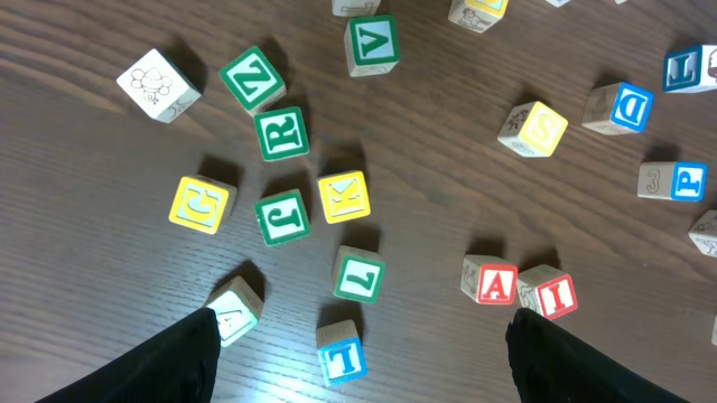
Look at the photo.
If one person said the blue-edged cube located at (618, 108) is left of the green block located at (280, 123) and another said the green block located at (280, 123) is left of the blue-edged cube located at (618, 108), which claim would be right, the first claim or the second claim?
the second claim
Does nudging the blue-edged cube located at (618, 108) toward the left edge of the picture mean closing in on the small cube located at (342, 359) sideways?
yes
